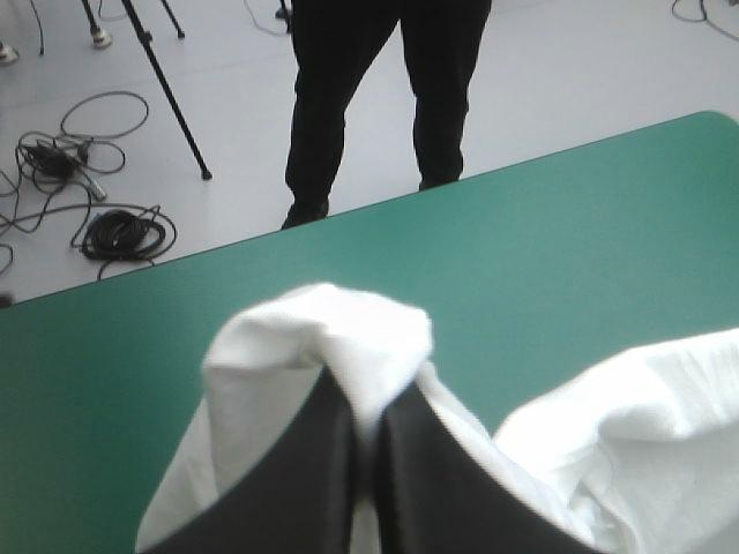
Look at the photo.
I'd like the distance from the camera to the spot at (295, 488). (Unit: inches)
The camera is 2.8 inches from the spot at (295, 488).
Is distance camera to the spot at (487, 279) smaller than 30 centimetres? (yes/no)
No
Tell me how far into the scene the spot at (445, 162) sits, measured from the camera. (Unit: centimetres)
I'd estimate 150.7 centimetres.
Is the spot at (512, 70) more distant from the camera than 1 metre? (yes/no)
Yes
